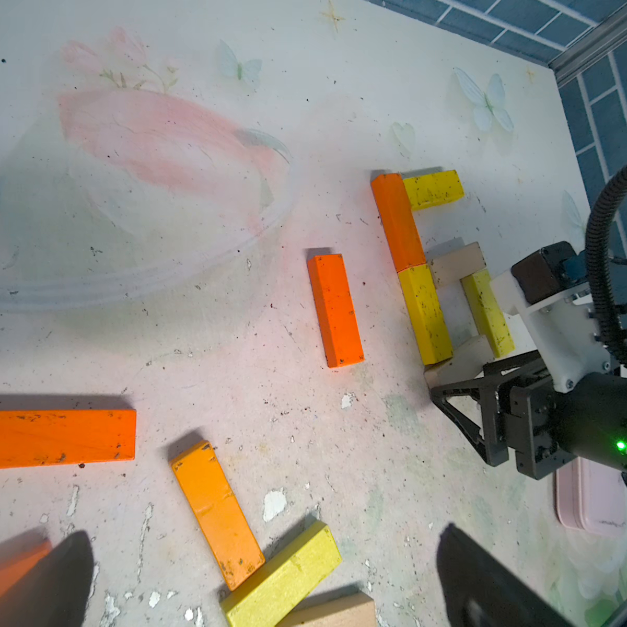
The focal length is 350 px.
What vertical correction in the tool frame aligns the tool tip with the orange bar at pixel <398, 223>?
[a] up: 0.9 in [b] down: 0.9 in
a

To center the gripper on the orange bar at pixel <398, 223>, go left or right?
[a] left [b] right
b

Along the tool's pointing axis, how far past the tip is the orange bar at pixel <398, 223>?
[a] 17.9 in [b] 28.8 in [c] 11.1 in [d] 6.9 in
c

